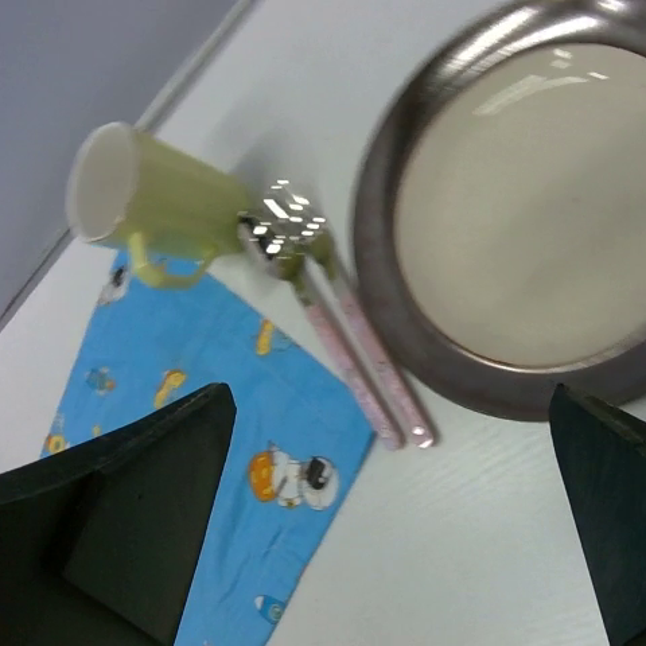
Operator: how far is the mug located at (166,202) off the gripper centerline, left or right?
(1) left 6 inches (2) right 6 inches
Robot: 1
Operator: How far must you still advance to be level with the mug located at (166,202)?
(1) 8 inches (2) 4 inches
Robot: 1
Operator: how much do we shift the wrist sideways to center the fingers on the plate located at (555,202)
(1) left 4 inches (2) right 4 inches
Robot: 2
